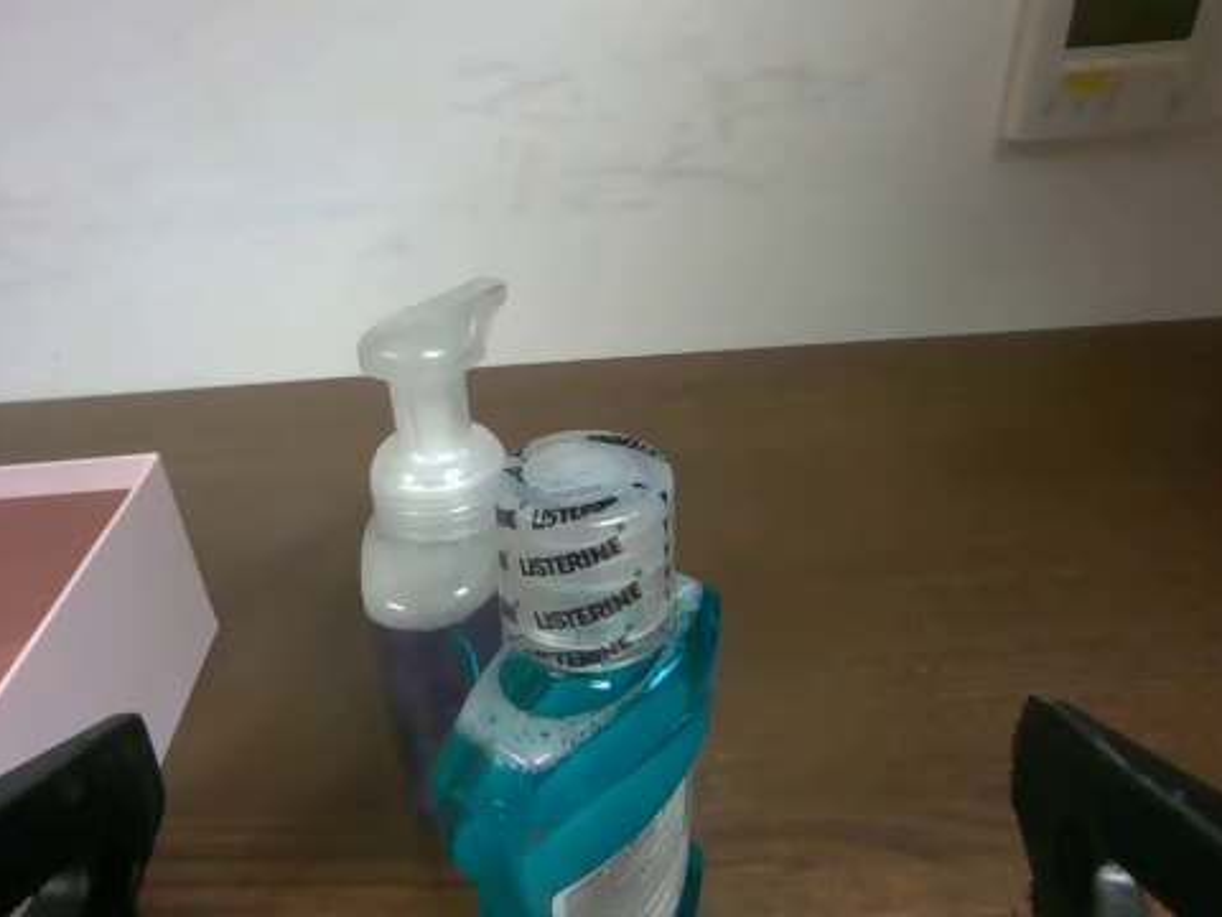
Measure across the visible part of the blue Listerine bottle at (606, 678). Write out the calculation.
Real size ~ 4.5 cm
Edges: (487, 670), (711, 686)
Size in pixels = sqrt((711 - 487)**2 + (686 - 670)**2) = 225 px
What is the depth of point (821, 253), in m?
0.60
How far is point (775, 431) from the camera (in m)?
0.51
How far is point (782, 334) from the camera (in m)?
0.63
